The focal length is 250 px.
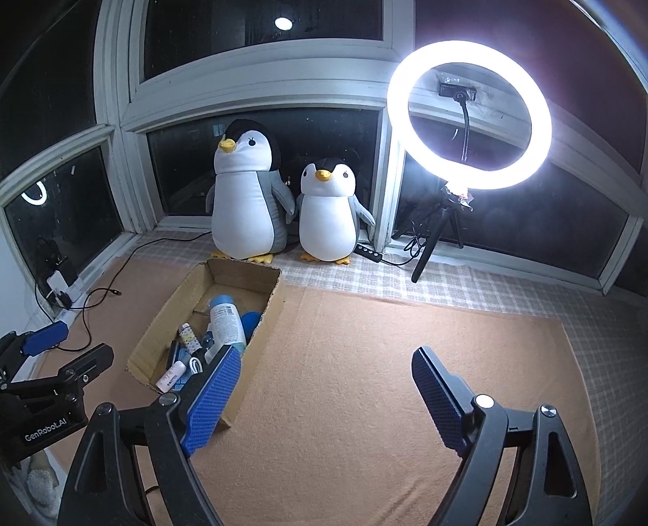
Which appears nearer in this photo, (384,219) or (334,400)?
(334,400)

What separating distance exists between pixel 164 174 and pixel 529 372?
100.9cm

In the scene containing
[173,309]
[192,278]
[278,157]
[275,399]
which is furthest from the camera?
[278,157]

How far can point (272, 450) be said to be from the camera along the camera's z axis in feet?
0.837

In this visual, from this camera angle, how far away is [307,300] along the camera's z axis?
0.451m

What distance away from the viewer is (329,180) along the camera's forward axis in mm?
425

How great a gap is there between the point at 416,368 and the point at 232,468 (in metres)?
0.276

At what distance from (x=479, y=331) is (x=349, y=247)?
307 millimetres

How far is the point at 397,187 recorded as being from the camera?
0.479 meters

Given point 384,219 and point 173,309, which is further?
point 384,219

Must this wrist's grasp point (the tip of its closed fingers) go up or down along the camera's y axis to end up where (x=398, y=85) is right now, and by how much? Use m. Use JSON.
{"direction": "up", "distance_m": 0.317}

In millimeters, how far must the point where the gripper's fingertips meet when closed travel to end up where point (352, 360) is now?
247

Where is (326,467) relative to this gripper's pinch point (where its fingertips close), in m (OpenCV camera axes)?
(0.001, 0.185, 0.113)

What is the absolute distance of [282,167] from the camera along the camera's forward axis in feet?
1.744

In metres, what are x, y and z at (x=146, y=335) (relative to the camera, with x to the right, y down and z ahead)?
(-0.267, 0.080, 0.303)

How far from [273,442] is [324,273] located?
33.6 cm

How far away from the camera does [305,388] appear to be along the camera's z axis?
0.325 meters

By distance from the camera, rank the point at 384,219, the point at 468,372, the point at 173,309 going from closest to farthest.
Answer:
1. the point at 468,372
2. the point at 173,309
3. the point at 384,219

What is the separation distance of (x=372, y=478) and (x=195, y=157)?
0.755 metres

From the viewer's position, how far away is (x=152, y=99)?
0.371 metres

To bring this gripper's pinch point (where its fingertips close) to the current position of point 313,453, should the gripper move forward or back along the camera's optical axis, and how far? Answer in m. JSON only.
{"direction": "forward", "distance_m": 0.126}

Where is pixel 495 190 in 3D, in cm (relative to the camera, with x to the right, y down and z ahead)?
(40.0, -21.5, 46.0)

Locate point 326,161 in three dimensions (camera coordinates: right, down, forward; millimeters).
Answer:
(3, -222, 424)

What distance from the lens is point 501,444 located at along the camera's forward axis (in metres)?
0.048

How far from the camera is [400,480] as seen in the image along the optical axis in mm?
224

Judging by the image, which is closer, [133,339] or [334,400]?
[334,400]

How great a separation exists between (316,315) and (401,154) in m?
0.343
